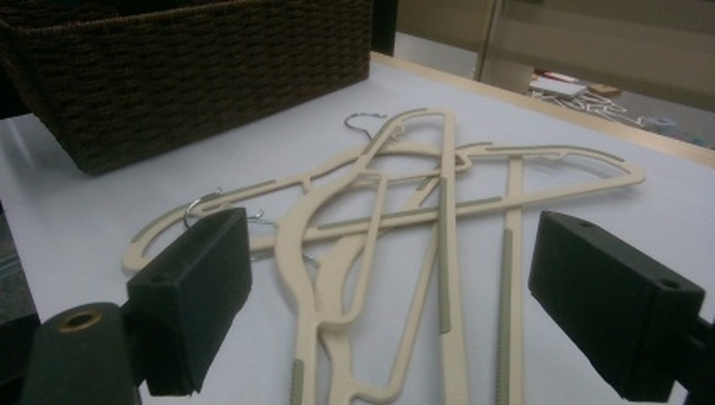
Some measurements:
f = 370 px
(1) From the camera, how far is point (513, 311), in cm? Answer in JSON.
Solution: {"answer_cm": 22.2}
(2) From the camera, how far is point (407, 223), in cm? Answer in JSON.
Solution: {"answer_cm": 28.5}
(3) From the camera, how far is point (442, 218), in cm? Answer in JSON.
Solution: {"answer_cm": 27.9}
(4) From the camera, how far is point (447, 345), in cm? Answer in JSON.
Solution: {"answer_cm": 20.5}
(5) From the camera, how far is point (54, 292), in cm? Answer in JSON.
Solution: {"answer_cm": 23.6}
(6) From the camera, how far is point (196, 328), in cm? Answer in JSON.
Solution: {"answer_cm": 7.1}
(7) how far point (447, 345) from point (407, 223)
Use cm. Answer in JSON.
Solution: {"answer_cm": 10.3}
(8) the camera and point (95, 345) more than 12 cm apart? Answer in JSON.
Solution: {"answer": false}
